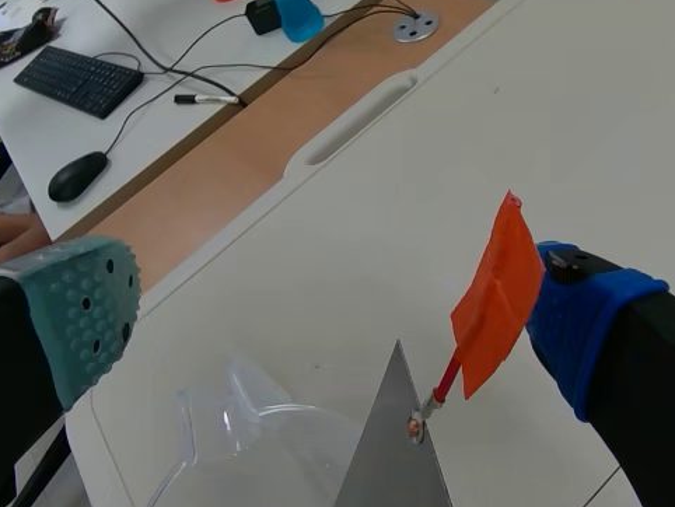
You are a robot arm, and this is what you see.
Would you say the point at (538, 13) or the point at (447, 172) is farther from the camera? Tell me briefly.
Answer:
The point at (538, 13), it's more distant.
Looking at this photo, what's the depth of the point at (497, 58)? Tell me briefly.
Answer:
I'd estimate 38.3 centimeters.
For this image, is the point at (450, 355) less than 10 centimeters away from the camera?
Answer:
no
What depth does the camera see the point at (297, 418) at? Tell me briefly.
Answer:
28.3 centimeters or so.
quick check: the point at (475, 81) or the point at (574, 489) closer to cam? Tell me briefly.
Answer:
The point at (574, 489) sits closer.
